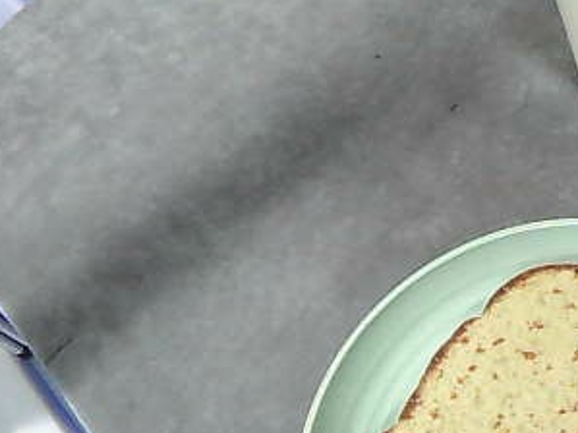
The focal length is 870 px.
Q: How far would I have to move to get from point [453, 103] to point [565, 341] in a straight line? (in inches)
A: 7.0
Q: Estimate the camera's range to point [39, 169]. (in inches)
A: 23.8
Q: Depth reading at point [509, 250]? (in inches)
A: 14.1
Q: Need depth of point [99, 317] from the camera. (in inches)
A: 19.5
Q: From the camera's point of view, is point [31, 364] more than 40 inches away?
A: No.
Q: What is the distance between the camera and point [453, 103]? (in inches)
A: 18.1
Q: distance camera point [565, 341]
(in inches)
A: 12.6
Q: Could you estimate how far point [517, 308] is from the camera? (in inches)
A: 13.4
